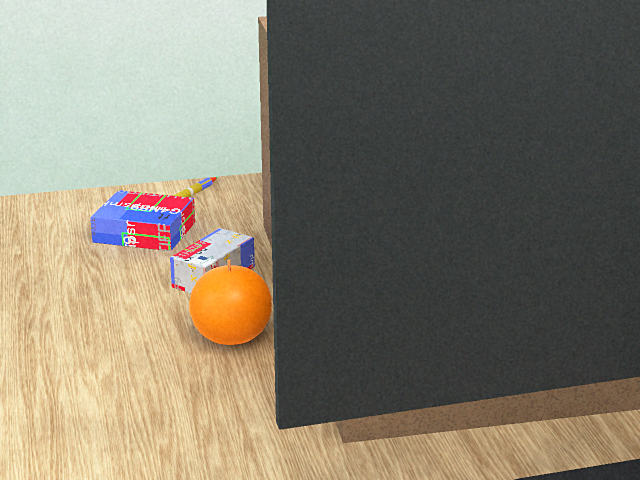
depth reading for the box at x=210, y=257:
114.6 centimeters.
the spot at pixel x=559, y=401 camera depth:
95.3 centimeters.
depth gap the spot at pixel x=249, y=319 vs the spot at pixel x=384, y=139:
39.2 centimeters.
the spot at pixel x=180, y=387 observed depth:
100.3 centimeters.
